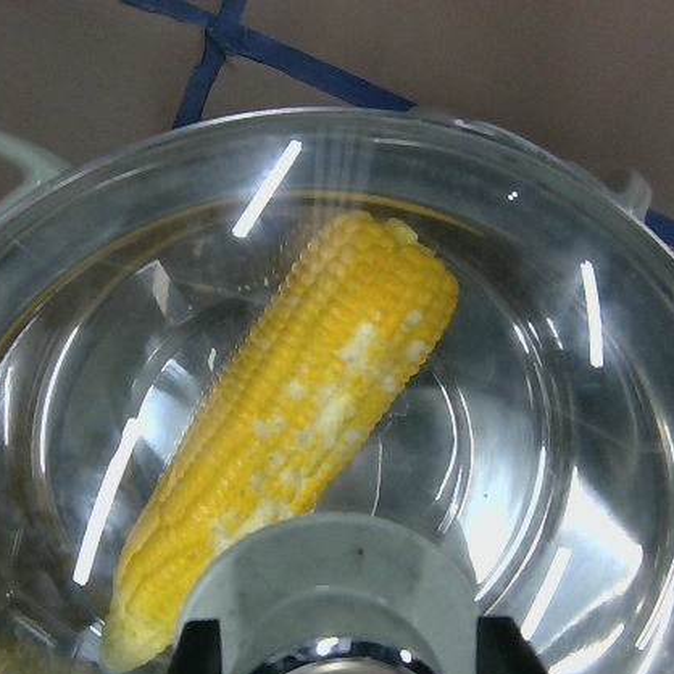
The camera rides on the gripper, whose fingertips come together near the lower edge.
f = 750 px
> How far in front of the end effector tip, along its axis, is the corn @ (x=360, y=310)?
66 mm from the fingertips.
